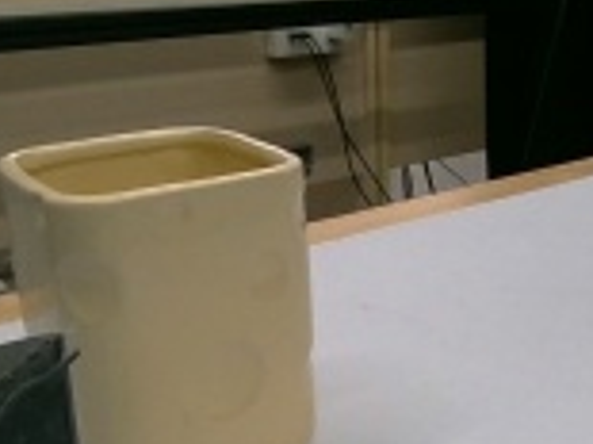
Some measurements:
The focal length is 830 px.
**Question:** Along the viewing direction, how far away is the spot at pixel 411,28, in meters? No need to be exact. Digits only.
**Answer:** 1.8

**Question:** For this image, determine the depth of the spot at pixel 143,55. Measure in meters. No need to be exact. Digits only.
**Answer:** 1.5

**Question:** Need the farther of the spot at pixel 59,434 and the spot at pixel 269,55 from the camera.
**Answer:** spot at pixel 269,55

**Question:** Between the spot at pixel 97,373 and the spot at pixel 246,132, what's closest to the camera?
**Answer:** spot at pixel 97,373

**Question:** I want to know how far the spot at pixel 346,369 is from the camera. Measure in meters. No need to be exact. Digits only.
**Answer:** 0.4

**Question:** Please compute the straight-line distance between the spot at pixel 246,132 and the spot at pixel 411,28. Measure in meters. No need to be exact. Digits only.
**Answer:** 0.4

**Question:** Can you measure the spot at pixel 97,373 to the spot at pixel 143,55, in meters? No need to be exact. Digits only.
**Answer:** 1.3

